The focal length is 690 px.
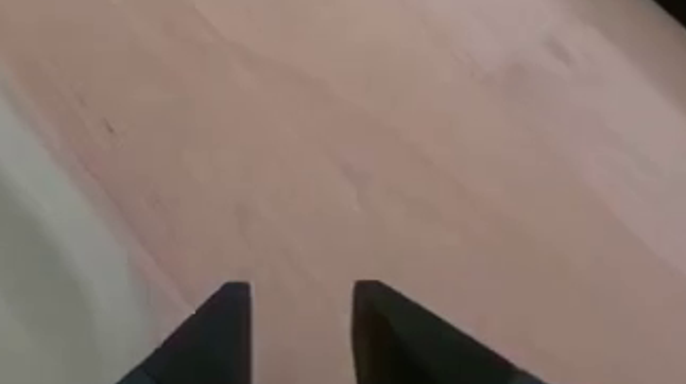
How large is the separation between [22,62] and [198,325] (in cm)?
8.7

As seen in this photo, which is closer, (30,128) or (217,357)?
(217,357)

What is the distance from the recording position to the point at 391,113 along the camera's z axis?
0.151 meters

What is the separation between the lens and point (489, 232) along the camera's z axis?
14.2 centimetres

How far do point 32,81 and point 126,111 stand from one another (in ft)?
0.069

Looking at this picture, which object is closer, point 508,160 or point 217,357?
point 217,357

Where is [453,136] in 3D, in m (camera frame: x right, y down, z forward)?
(0.023, -0.012, 0.150)

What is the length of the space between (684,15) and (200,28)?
0.121 metres

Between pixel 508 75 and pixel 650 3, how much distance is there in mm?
52

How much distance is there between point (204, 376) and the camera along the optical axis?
0.228 feet

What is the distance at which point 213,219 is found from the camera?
0.133 m

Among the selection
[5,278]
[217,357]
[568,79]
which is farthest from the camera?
[568,79]

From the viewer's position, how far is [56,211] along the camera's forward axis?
0.124m

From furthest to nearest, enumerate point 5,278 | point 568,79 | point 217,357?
point 568,79, point 5,278, point 217,357

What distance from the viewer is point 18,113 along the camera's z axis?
131mm

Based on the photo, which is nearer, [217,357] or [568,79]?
[217,357]

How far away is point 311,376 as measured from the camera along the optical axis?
0.408ft

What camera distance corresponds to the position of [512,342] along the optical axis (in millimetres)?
134

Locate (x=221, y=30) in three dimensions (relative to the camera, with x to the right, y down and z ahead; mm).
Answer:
(-28, -37, 154)

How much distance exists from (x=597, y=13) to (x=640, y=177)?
46 mm

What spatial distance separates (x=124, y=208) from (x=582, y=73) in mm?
108

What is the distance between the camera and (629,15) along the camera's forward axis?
0.594ft

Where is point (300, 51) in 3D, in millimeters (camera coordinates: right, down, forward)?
(-10, -32, 154)
